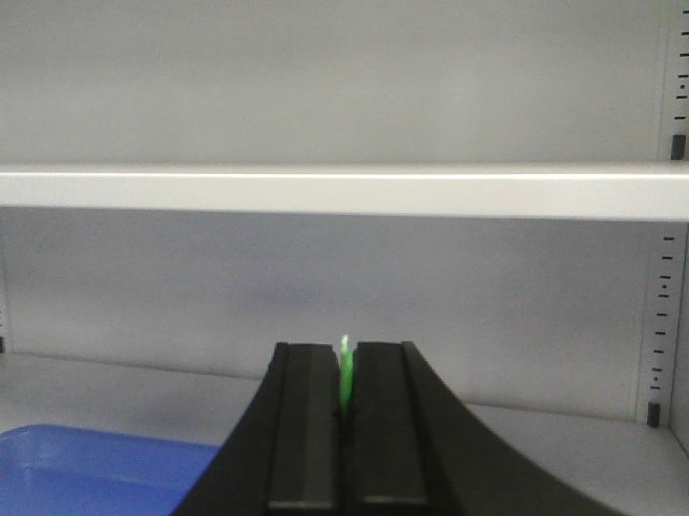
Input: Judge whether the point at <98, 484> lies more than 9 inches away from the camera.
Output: yes
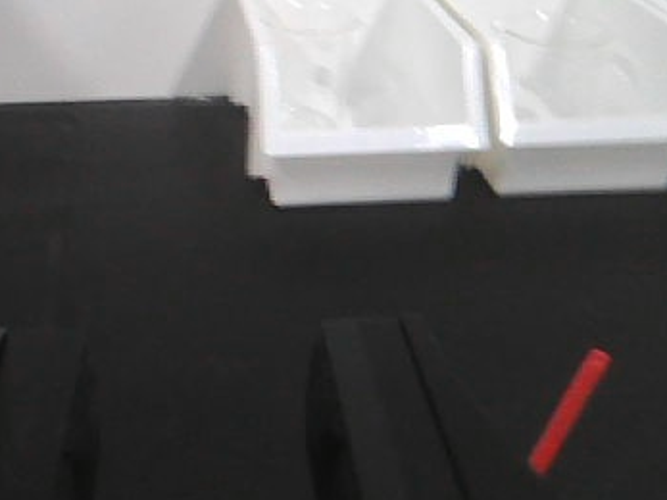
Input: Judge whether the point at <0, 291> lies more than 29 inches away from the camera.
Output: no
